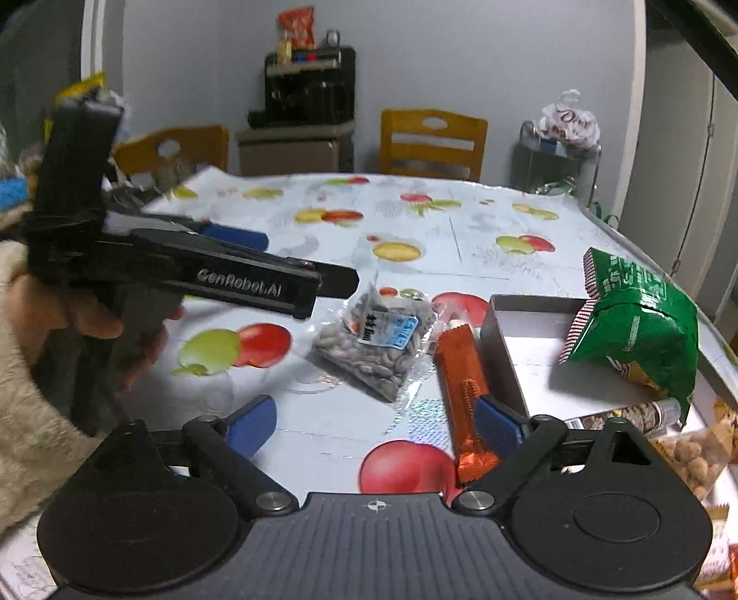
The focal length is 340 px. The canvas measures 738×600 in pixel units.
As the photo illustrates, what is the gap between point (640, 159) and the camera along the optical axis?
6.172ft

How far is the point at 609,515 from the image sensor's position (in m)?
0.04

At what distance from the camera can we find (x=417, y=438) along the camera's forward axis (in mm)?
191

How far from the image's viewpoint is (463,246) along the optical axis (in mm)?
412

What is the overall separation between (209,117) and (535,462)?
1851 millimetres

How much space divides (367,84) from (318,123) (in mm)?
306

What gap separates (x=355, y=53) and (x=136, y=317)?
148.3 cm

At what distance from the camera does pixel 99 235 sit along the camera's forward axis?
0.344 feet

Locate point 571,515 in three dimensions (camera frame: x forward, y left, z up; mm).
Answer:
(46, -34, -35)

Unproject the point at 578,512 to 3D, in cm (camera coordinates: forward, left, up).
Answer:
(4.6, -3.6, -3.5)

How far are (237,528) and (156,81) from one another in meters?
1.54

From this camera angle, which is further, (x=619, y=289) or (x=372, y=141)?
(x=372, y=141)

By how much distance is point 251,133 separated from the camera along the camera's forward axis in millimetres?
1110

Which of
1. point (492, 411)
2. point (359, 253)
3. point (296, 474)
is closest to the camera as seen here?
point (492, 411)

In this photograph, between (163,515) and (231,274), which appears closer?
(163,515)

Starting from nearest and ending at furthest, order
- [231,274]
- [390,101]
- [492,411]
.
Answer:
[492,411]
[231,274]
[390,101]

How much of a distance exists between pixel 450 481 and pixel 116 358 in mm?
195

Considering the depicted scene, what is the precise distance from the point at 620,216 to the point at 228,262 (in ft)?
6.25

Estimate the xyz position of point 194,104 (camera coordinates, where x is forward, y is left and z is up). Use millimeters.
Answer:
(1196, 841, 976)

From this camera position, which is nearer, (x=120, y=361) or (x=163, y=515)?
(x=163, y=515)

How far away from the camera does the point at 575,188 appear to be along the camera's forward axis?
125.2 centimetres

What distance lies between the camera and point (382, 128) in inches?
48.54

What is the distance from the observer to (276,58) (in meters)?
1.13
